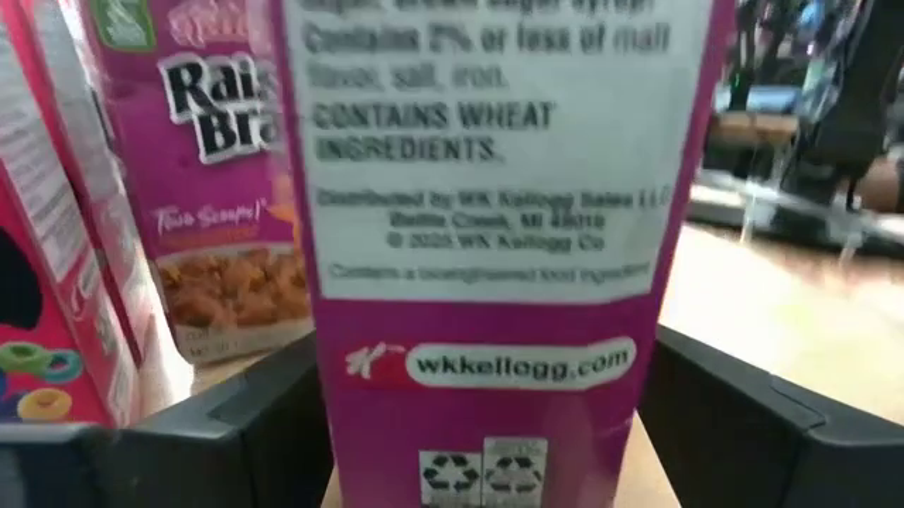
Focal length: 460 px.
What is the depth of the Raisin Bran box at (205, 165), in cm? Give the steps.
Real size ≈ 4.3 cm
Endpoints: (128, 189), (273, 146)
Size in pixels = √((273 − 128)² + (189 − 146)²) = 151 px
Distance from the camera = focal length × real size ÷ size in pixels = 460 × 4.3 ÷ 151 = 13.1 cm
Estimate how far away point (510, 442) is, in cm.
6.5
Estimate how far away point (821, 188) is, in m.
0.56
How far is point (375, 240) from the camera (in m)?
0.05
